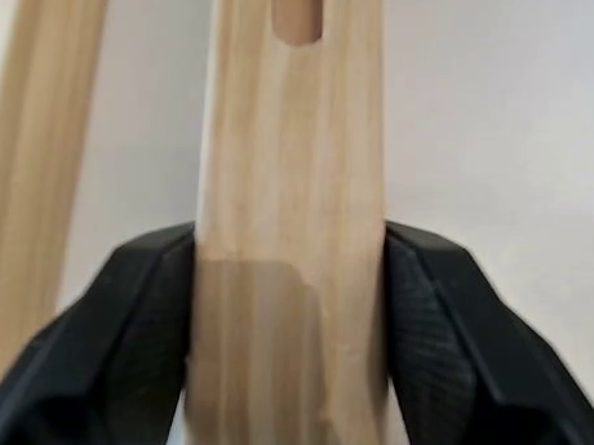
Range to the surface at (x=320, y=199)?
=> 82mm
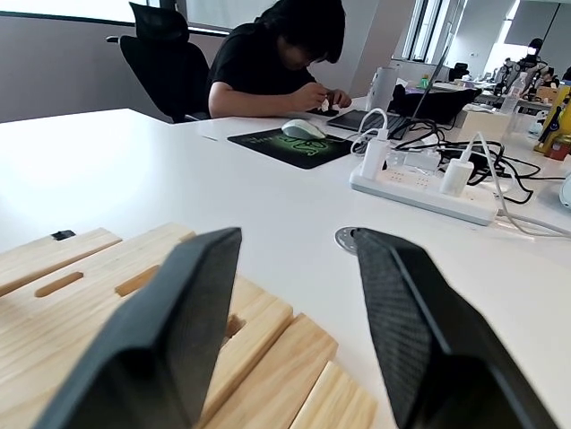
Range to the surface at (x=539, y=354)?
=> 206mm
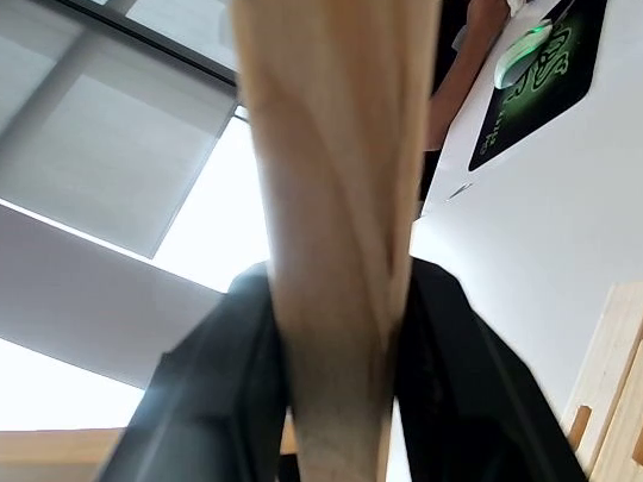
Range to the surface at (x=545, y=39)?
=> 563mm
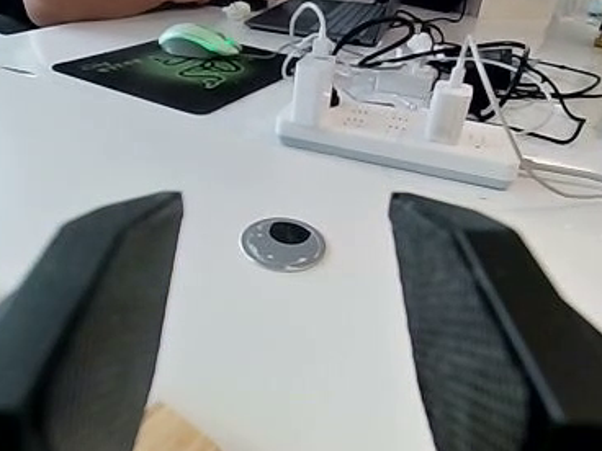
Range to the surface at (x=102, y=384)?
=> 68mm
